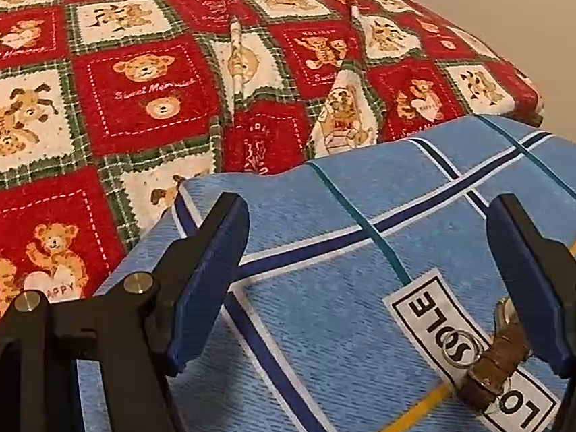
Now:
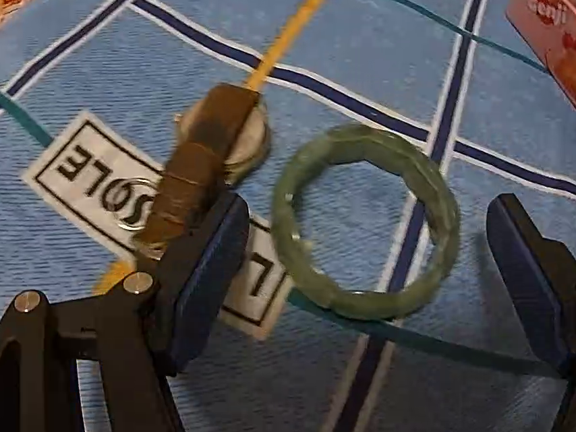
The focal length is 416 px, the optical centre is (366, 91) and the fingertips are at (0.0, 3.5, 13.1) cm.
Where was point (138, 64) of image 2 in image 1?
[470, 246]
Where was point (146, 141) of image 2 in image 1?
[471, 307]
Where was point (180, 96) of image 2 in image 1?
[496, 283]
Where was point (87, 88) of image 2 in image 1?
[436, 251]
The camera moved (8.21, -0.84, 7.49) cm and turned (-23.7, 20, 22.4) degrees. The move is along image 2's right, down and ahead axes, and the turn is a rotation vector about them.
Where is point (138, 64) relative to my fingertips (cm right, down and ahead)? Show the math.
Match in image 1: (470, 246)
Lens distortion: too large to triangulate
Depth ~ 14.9 cm
Right of the camera ~ -9.1 cm
Down from the camera ~ -1.1 cm
Offset = (right, down, depth) - fingertips = (-9.1, -1.1, 14.9) - (0.0, 3.5, 13.1) = (-9.1, -4.6, 1.8) cm
Is that point where the fingertips would close? no
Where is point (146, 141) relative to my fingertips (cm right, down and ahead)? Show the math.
Match in image 1: (471, 307)
Lens distortion: too large to triangulate
Depth ~ 13.2 cm
Right of the camera ~ -7.8 cm
Down from the camera ~ 1.8 cm
Offset = (right, down, depth) - fingertips = (-7.8, 1.8, 13.2) - (0.0, 3.5, 13.1) = (-7.8, -1.7, 0.1) cm
Is that point where the fingertips would close? no
